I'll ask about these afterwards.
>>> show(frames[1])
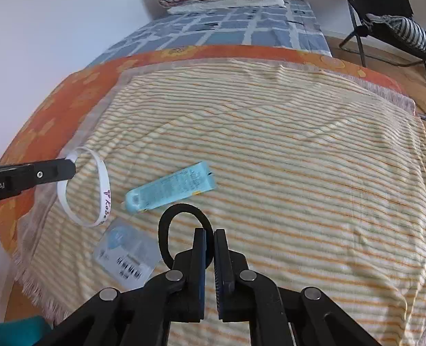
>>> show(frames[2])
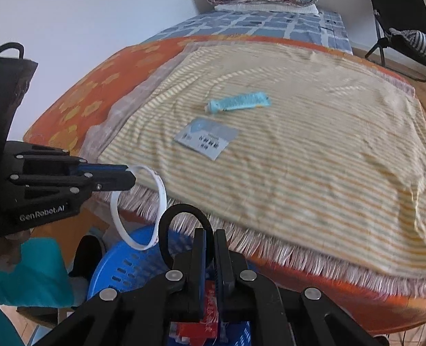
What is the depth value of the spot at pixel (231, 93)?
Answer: 14.0 inches
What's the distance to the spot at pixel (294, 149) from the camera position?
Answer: 10.2 inches
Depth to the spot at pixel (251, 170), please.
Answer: 10.1 inches
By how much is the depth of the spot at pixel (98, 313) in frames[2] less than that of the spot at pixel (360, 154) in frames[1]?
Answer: 6.8 inches
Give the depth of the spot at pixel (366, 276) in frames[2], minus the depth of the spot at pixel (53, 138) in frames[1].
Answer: -9.2 inches
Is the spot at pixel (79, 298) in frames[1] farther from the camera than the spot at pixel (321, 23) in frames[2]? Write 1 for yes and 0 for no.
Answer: 0
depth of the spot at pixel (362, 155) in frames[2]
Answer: 9.4 inches
